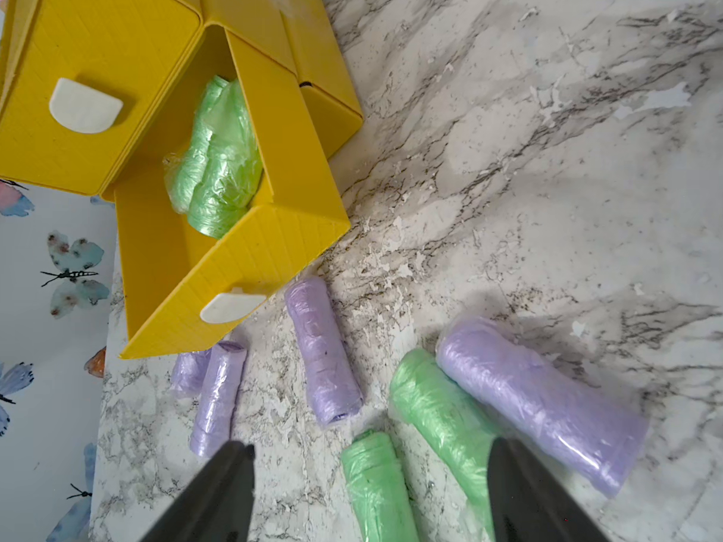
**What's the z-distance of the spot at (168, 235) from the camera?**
35.3 centimetres.

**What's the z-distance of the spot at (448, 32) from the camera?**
29.9 centimetres.

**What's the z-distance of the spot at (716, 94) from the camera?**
19.1 centimetres.

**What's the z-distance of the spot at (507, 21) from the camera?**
26.7 centimetres.

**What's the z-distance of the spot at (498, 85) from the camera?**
26.7 centimetres.

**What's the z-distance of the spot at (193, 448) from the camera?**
40.8 centimetres.

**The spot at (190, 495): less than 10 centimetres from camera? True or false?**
True.

